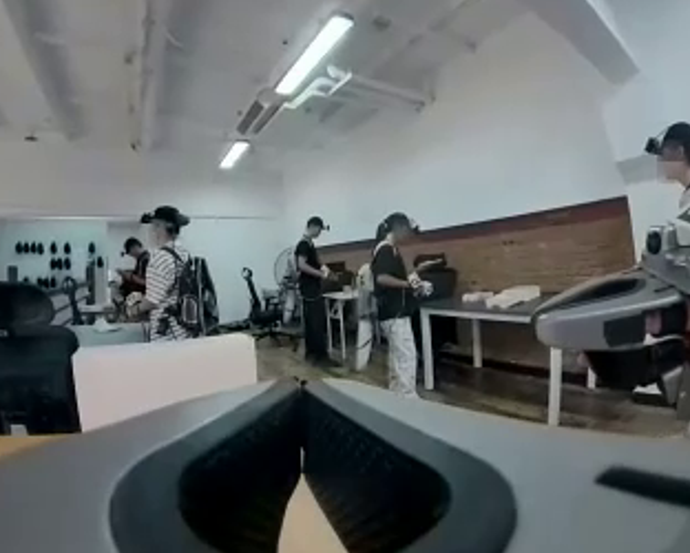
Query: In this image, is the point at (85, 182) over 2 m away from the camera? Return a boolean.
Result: True
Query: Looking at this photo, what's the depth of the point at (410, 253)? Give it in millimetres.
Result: Depth: 4002 mm.
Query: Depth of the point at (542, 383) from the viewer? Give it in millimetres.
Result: That's 2735 mm.
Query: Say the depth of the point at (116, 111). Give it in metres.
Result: It's 3.771 m away.
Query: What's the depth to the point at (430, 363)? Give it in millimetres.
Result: Around 3038 mm.
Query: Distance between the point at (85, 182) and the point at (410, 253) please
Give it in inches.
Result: Roughly 211.1 in.
